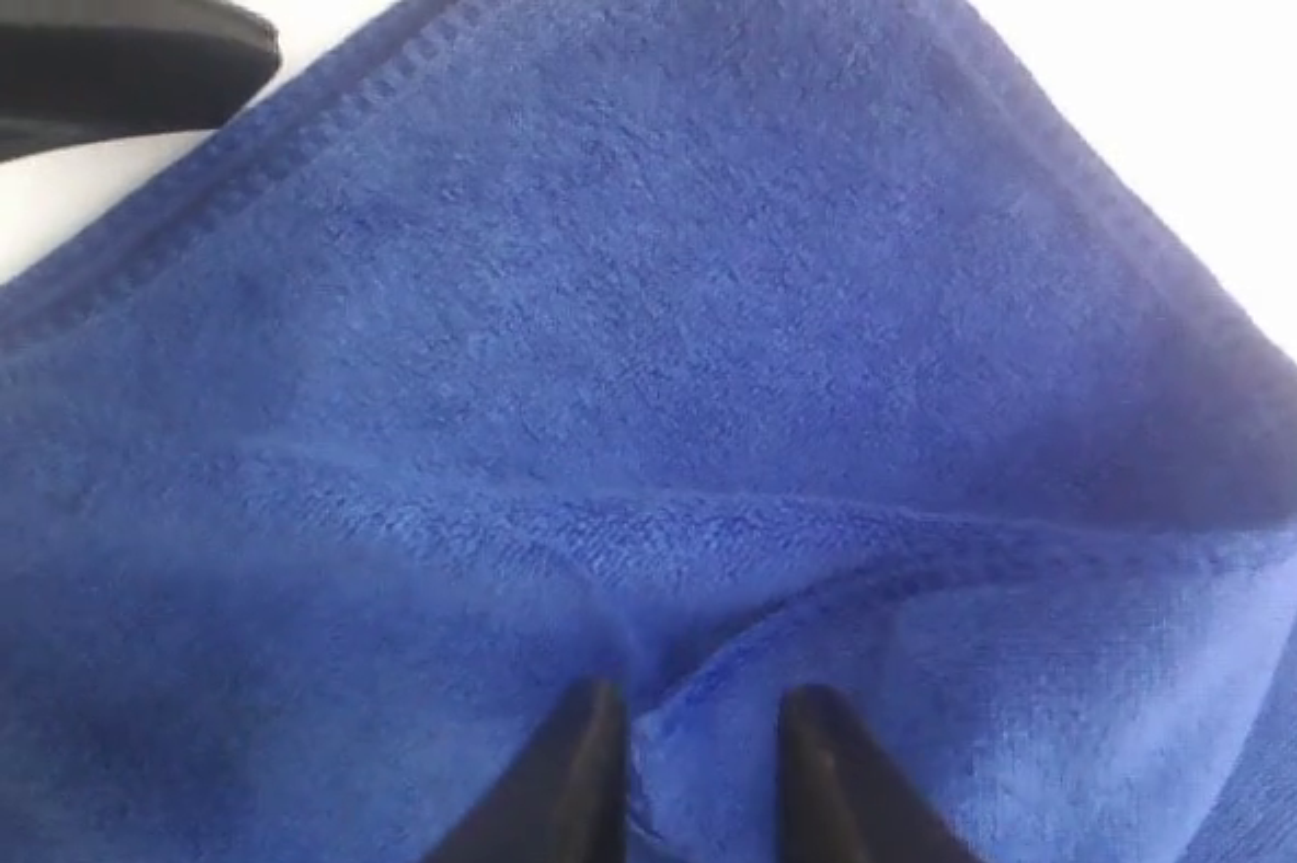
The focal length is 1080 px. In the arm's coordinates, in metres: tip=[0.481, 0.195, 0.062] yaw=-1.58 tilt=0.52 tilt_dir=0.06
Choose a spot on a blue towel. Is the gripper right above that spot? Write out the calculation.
Blue towel: at (713, 355)
Going straight down, the gripper lands at: (698, 742)
Gap right in the image ≈ 0.001 m
Gap up in the image ≈ 0.059 m
Image right, in the arm's axes = (cos(yaw), sin(yaw)) = (cos(-1.58), sin(-1.58)) = (-0.009, -1.000)
Image up, in the arm's axes = (-sin(yaw), cos(yaw)) = (1.000, -0.009)
Move = gap right × image right + gap up × image up = 0.001 × (-0.009, -1.000) + 0.059 × (1.000, -0.009) = (0.059, -0.002) m
Target = tip + move = (0.481, 0.195) + (0.059, -0.002) = (0.540, 0.193) m
Length of the move = √(0.059² + (-0.002)²) = 0.059 m
Lined up (within 0.02 m)? 0.059 ≥ 0.02, so no
